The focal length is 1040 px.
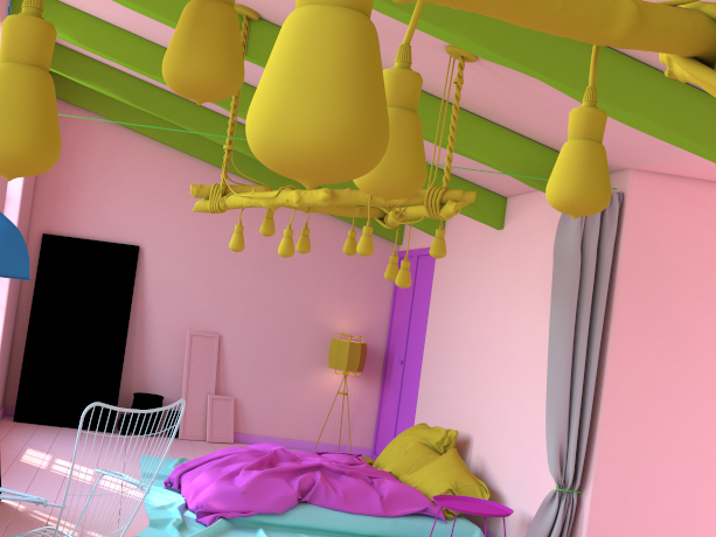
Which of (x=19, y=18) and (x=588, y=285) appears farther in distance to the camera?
(x=588, y=285)

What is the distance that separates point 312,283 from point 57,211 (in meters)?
3.18

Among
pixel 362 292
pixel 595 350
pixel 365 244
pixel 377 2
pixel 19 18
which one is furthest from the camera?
pixel 362 292

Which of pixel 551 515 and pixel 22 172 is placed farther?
pixel 551 515

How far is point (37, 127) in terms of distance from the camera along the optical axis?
1072 millimetres

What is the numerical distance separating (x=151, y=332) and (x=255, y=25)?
6176 millimetres

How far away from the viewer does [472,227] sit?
10183mm

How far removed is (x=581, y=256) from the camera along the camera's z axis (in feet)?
23.2

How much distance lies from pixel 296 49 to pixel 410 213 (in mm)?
5741

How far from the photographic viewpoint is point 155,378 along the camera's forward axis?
1228 cm

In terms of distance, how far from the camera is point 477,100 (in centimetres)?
687

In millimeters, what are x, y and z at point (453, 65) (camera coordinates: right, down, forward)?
(557, -1189, 6167)

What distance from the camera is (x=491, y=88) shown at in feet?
21.3

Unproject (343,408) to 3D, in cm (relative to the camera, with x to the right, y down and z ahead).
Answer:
(-18, 172, 1275)

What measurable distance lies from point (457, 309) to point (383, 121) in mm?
9637

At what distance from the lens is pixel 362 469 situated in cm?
880

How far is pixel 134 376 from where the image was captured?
12223 mm

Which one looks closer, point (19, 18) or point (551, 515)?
point (19, 18)

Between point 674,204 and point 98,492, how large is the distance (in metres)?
4.96

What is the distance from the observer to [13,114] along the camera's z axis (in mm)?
1061

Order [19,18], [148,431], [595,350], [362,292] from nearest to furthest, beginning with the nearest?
[19,18]
[595,350]
[148,431]
[362,292]

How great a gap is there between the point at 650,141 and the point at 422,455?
3848 millimetres

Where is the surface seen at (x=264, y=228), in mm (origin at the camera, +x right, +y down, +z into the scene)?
(-616, -265, 6799)
